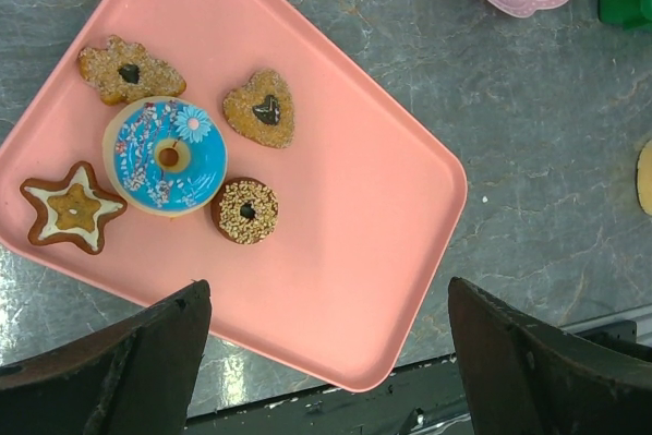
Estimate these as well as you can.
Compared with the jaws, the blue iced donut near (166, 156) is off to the left.
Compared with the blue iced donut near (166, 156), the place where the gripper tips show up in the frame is lower.
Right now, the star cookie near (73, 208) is 16.4 cm from the gripper tips.
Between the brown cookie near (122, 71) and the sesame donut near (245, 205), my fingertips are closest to the sesame donut.
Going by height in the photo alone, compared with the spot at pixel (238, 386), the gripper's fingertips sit higher.
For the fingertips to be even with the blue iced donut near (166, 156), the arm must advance 10.9 cm.
